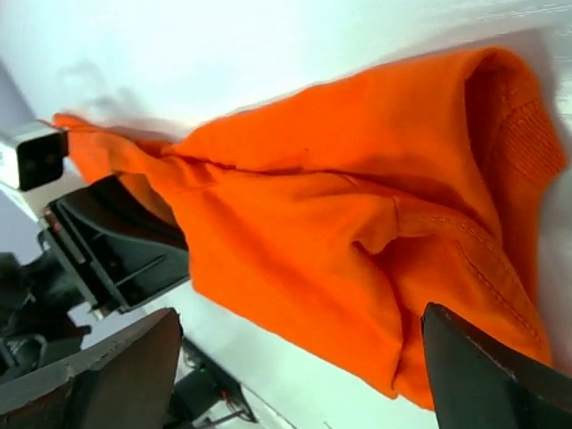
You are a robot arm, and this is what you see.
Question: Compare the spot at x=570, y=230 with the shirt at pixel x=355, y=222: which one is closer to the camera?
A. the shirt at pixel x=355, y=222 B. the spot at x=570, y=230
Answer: B

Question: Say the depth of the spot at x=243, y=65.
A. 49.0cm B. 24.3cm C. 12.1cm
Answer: B

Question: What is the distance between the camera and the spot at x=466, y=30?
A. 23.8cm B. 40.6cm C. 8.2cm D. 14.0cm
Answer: D

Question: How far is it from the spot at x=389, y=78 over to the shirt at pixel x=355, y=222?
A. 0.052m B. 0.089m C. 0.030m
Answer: A

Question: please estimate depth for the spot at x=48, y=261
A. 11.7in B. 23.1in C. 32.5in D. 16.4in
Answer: D

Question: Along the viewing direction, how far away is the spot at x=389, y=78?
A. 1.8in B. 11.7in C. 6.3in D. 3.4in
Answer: C

